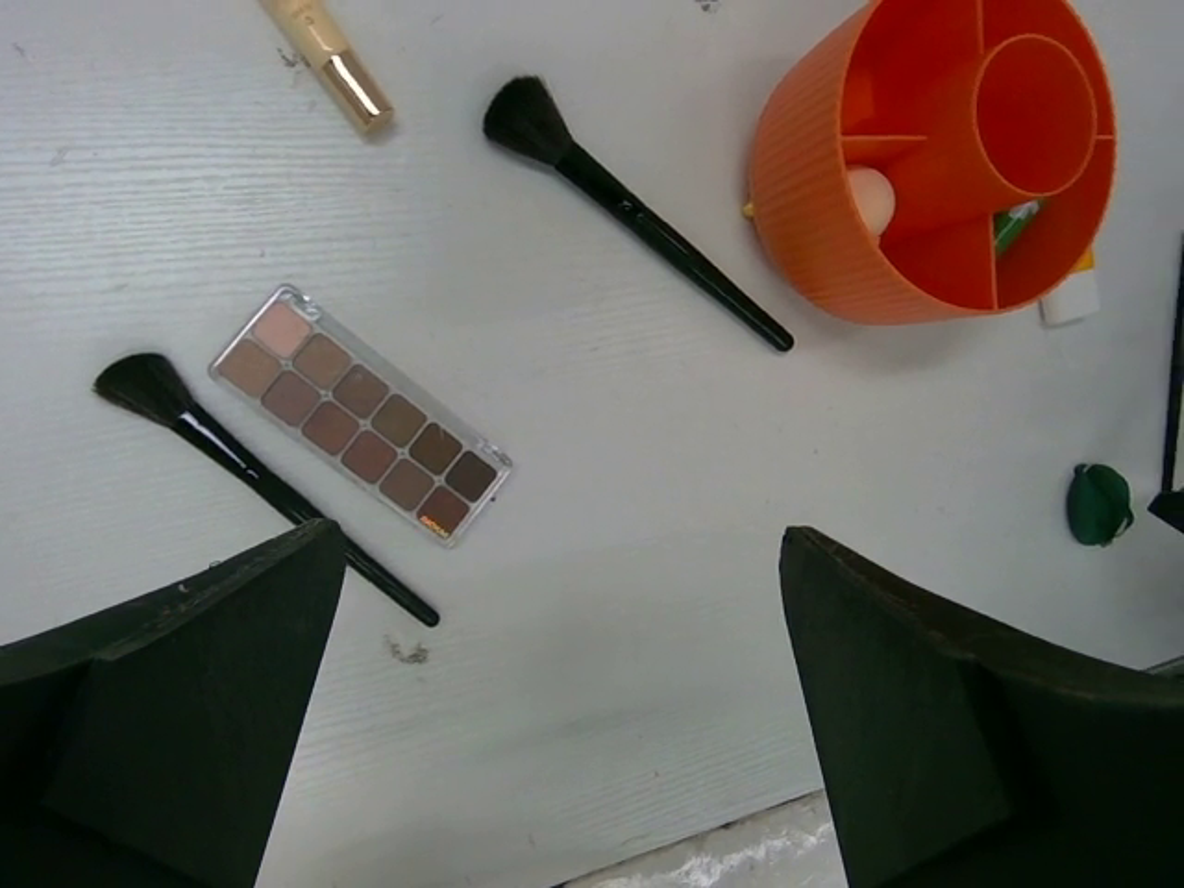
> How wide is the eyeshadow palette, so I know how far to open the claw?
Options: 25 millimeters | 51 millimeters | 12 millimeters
51 millimeters
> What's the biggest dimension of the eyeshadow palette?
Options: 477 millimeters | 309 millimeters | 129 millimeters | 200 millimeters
129 millimeters
